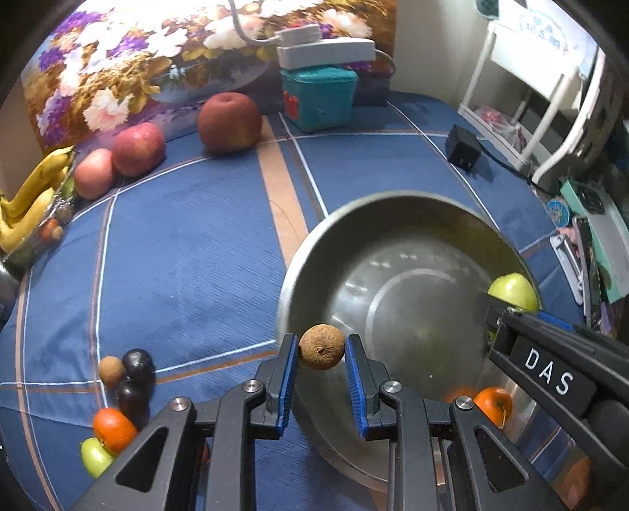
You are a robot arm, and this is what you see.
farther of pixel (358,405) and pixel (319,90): Pixel (319,90)
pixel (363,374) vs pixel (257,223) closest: Pixel (363,374)
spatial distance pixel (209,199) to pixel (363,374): 209 millimeters
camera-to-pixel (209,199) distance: 210 millimeters
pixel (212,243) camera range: 190 millimeters
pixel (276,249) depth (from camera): 192 millimeters
